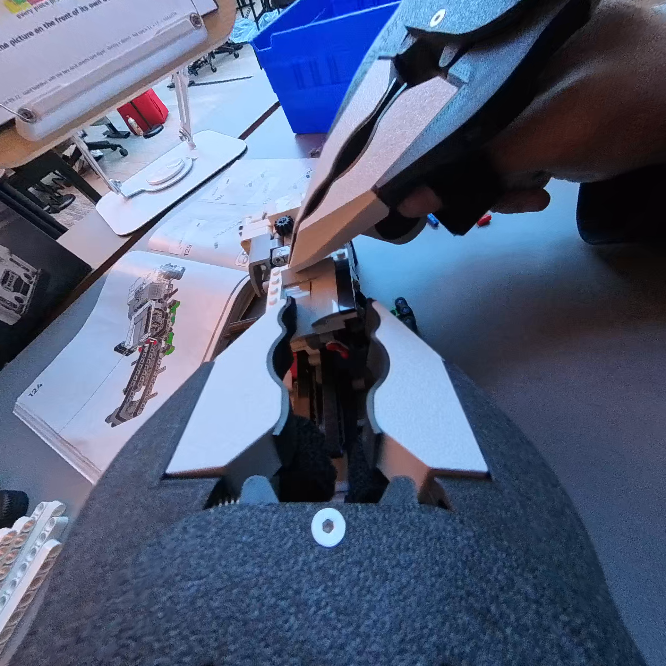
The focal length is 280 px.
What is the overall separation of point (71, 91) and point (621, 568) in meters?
0.496

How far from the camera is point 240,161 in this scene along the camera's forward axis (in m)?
0.393

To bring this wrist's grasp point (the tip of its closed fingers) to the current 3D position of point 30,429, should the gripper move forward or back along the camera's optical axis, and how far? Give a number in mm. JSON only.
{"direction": "forward", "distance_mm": 85}

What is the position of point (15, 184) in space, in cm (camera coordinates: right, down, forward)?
(-131.7, -61.7, 116.1)

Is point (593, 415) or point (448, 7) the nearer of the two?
point (448, 7)

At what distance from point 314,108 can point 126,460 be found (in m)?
0.424

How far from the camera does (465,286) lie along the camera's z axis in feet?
0.653

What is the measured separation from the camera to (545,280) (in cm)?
18.6

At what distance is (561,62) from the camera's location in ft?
0.333

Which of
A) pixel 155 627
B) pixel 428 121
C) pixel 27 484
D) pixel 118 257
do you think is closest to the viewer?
pixel 155 627

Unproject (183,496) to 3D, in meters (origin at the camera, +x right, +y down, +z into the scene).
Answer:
(-0.031, 0.034, 0.058)

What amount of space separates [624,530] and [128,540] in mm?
181

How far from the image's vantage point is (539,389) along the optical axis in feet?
0.506

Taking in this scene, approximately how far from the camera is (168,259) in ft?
0.925

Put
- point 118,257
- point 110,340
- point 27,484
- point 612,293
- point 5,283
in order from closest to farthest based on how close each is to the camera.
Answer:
1. point 612,293
2. point 27,484
3. point 110,340
4. point 5,283
5. point 118,257

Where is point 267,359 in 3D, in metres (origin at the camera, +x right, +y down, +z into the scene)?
(-0.022, 0.009, 0.095)

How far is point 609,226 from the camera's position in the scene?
0.170m

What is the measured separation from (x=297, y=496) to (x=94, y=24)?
0.449 m

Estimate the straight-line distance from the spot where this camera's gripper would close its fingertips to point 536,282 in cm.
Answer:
14.1

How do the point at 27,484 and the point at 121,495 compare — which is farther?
the point at 27,484

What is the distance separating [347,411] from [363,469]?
0.032 meters

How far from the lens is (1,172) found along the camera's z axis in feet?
3.000

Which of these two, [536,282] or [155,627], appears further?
[536,282]

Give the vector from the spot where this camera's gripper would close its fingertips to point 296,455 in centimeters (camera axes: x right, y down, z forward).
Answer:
(-1.9, 7.6, -1.2)

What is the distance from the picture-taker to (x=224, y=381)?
8.6 cm

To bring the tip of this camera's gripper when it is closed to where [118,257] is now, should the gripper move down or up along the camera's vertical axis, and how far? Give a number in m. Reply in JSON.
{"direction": "up", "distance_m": 0.080}

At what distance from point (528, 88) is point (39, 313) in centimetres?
45.1
